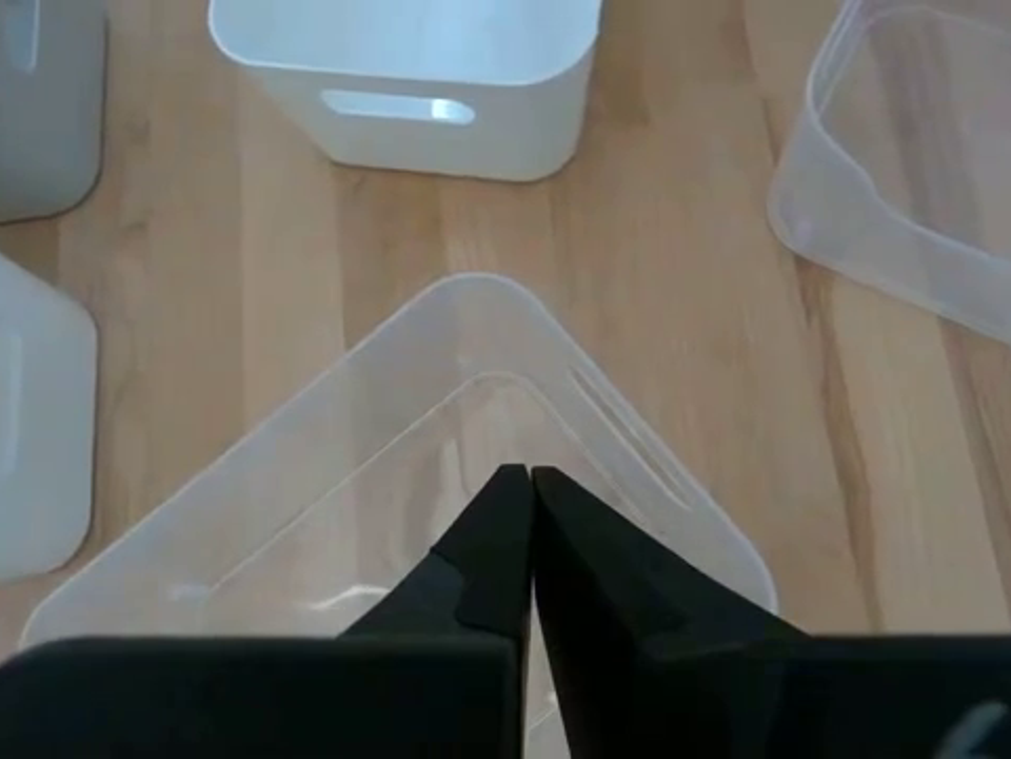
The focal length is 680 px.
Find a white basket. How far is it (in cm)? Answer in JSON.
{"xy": [430, 85], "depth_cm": 23.0}
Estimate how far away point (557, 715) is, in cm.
25.5
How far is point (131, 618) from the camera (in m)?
0.287
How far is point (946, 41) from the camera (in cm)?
28.2
